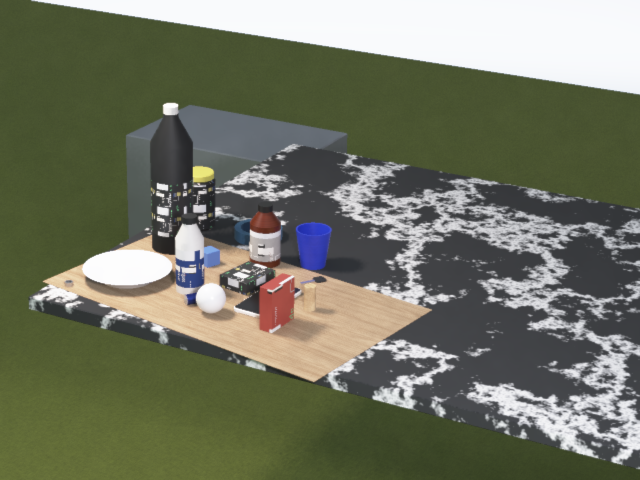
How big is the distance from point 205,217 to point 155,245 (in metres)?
0.153

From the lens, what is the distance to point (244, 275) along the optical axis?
2.914m

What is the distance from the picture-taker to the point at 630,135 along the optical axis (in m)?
6.496

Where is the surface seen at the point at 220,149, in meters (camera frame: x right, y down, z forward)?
(-0.322, -0.293, 4.769)

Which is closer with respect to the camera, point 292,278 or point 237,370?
point 292,278

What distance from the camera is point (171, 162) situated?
117.83 inches

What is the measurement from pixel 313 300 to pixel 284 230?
418 mm

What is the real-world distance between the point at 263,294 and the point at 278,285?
3.3 cm

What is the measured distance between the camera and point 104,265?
298.6cm

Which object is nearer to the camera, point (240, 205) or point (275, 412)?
point (240, 205)

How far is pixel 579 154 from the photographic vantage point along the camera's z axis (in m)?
6.240

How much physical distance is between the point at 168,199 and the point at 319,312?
0.430 meters

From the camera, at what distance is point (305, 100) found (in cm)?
687.4

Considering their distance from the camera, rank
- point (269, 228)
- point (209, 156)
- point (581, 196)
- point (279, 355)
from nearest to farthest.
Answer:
1. point (279, 355)
2. point (269, 228)
3. point (209, 156)
4. point (581, 196)

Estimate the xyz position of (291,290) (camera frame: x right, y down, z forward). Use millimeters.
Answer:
(-53, 95, 2764)

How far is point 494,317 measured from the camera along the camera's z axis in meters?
2.825

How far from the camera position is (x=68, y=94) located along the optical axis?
6.876 metres
